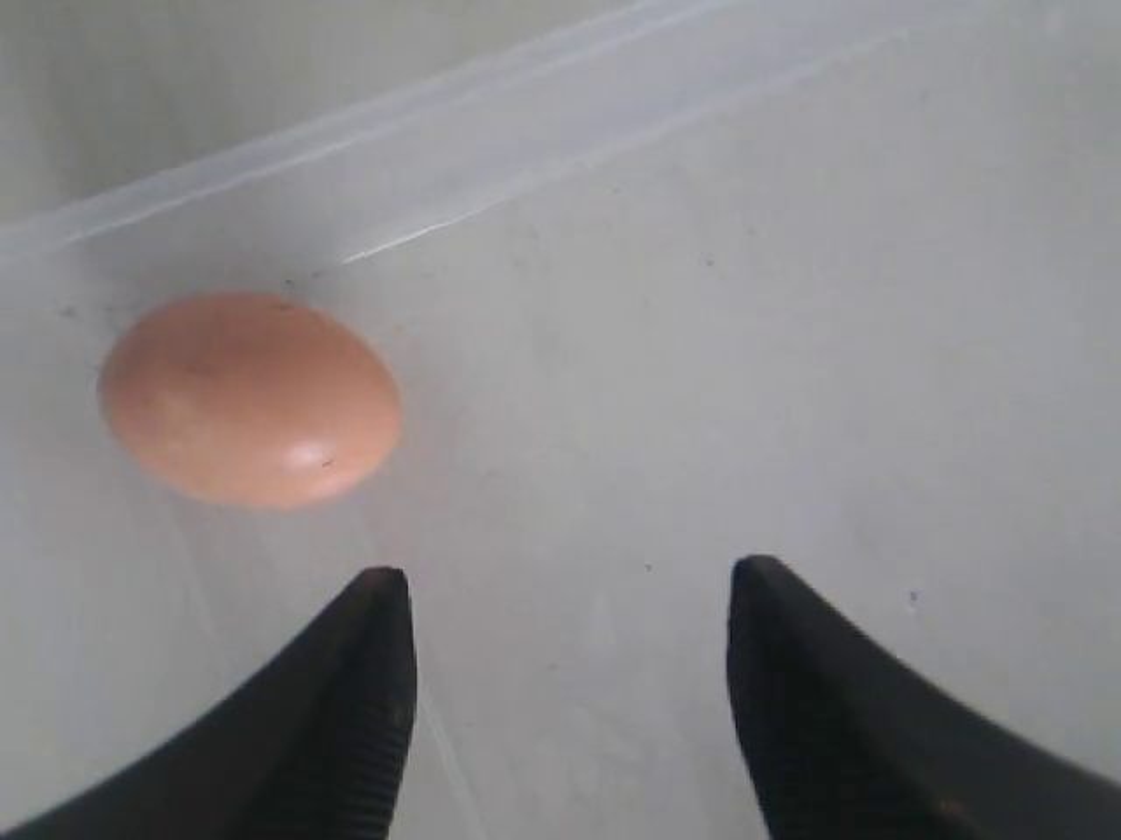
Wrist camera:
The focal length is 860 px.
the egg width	56 millimeters.
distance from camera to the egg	157 millimeters.
